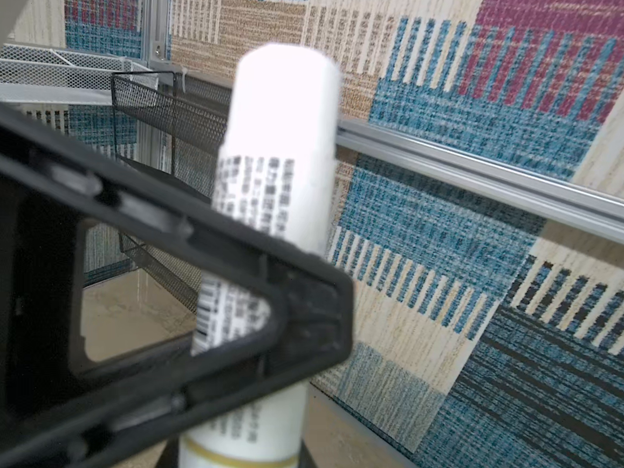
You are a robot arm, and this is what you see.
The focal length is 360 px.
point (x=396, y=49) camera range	45.9 centimetres
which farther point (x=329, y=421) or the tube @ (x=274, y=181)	Point (x=329, y=421)
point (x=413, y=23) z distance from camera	44.5 centimetres
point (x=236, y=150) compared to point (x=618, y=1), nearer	Point (x=236, y=150)
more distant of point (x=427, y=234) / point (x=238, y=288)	Point (x=427, y=234)
